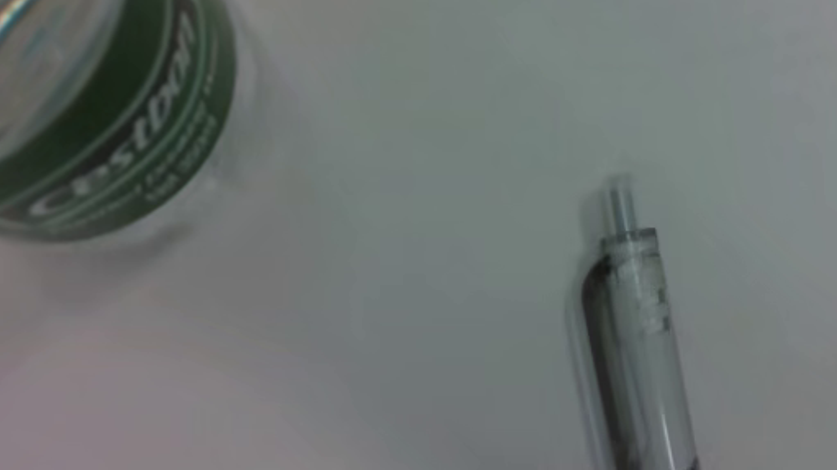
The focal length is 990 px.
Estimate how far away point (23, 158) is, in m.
0.12
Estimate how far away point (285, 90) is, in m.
0.20
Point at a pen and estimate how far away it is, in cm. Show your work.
Position in the image: (628, 318)
Opposite edges: (599, 387), (679, 372)
Size in the image = √((679 - 599)² + (387 - 372)²) = 81 px
True size ≈ 1.5 cm
Depth = focal length × true size / size in the image = 990 × 1.5 / 81 = 18.3 cm
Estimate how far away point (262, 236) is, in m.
0.20
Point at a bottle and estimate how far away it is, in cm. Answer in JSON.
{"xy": [112, 71], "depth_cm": 12.7}
